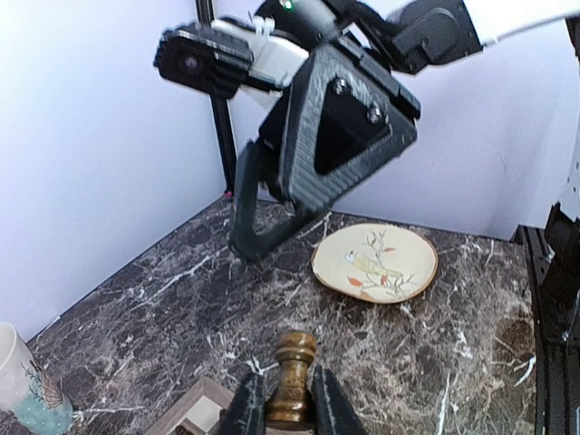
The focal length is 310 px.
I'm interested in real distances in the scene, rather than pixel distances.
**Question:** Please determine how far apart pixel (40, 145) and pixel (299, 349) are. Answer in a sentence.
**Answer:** That's roughly 550 millimeters.

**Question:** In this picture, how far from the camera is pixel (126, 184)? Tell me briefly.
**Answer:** Depth: 583 millimeters.

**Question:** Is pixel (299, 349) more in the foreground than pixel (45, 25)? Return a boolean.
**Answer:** true

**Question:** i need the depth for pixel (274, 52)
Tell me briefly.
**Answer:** Roughly 164 millimeters.

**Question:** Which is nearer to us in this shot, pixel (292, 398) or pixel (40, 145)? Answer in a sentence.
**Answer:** That's pixel (292, 398).

